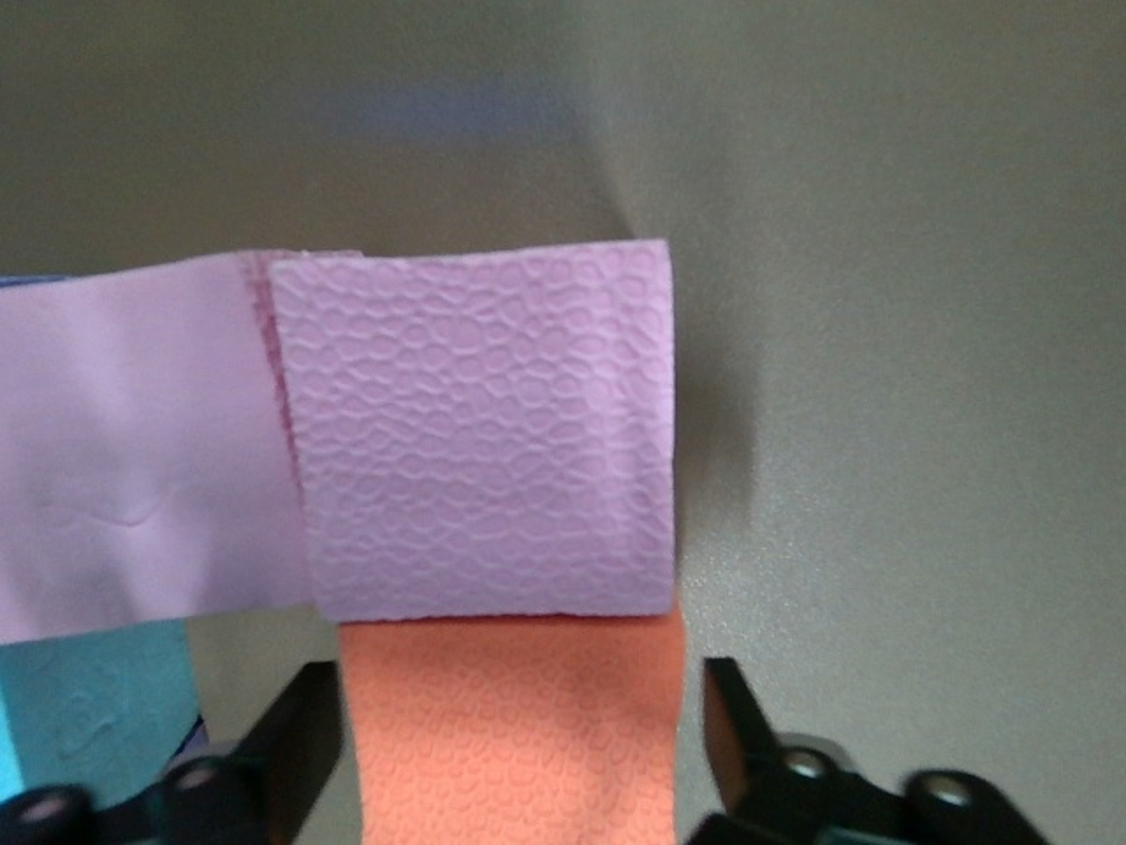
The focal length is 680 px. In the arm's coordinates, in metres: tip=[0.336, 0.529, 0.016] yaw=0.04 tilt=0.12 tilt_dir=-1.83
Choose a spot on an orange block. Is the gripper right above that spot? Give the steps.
Orange block: at (511, 729)
Spot straight below the gripper: (522, 673)
Gap right in the picture ~ 0.002 m
Gap up in the picture ~ 0.013 m, ignoring height (the point only appears below the landing spot because of the viewpoint)
Picture right, in the arm's axes = (cos(yaw), sin(yaw)) = (cos(0.04), sin(0.04)) = (0.999, 0.040)
Picture up, in the arm's axes = (-sin(yaw), cos(yaw)) = (-0.040, 0.999)
Move = gap right * picture right + gap up * picture up = 0.002 * (0.999, 0.040) + 0.013 * (-0.040, 0.999) = (0.001, 0.013) m
New position = tip + move = (0.336, 0.529) + (0.001, 0.013) = (0.337, 0.542) m
Distance to move = sqrt(0.001**2 + 0.013**2) = 0.013 m
Lined up (within 0.02 m)? 0.013 < 0.02, so yes
